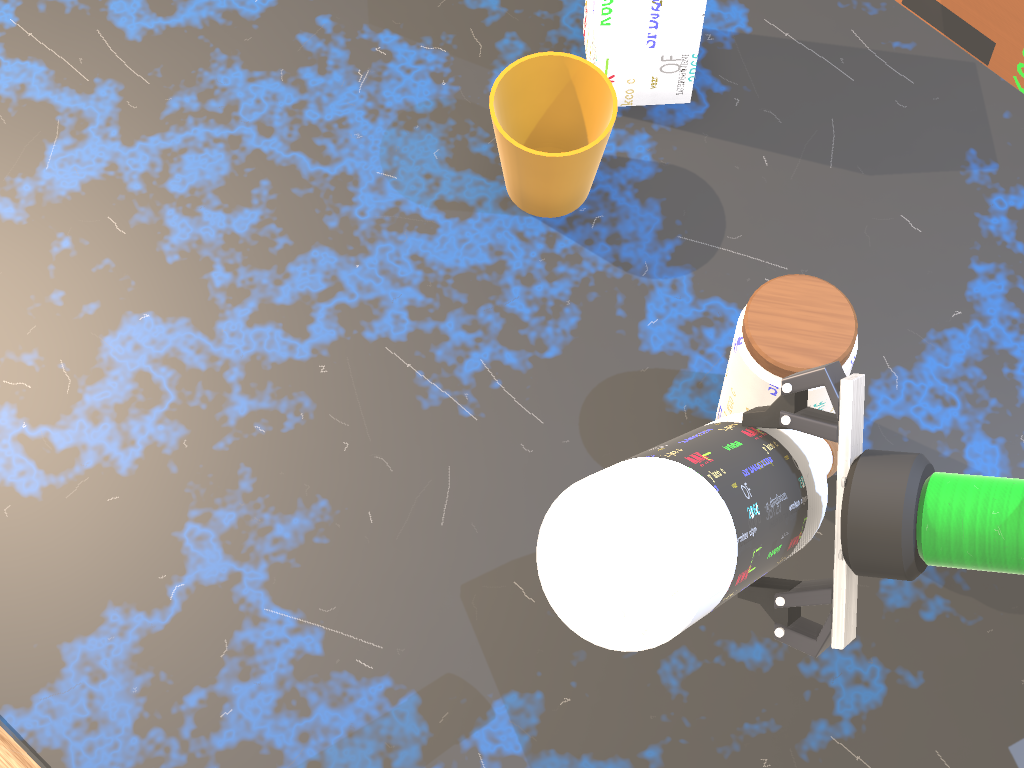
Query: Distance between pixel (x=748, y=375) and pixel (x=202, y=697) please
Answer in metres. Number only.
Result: 0.40
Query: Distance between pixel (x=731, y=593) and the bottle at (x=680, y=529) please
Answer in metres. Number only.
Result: 0.07
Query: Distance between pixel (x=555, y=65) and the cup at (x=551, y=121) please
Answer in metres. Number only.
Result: 0.06
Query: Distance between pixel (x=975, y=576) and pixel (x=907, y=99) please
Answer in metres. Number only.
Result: 0.38
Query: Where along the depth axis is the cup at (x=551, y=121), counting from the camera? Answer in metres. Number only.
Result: 1.53
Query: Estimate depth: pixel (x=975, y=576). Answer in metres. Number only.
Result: 1.41
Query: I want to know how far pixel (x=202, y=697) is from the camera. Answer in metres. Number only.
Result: 1.35
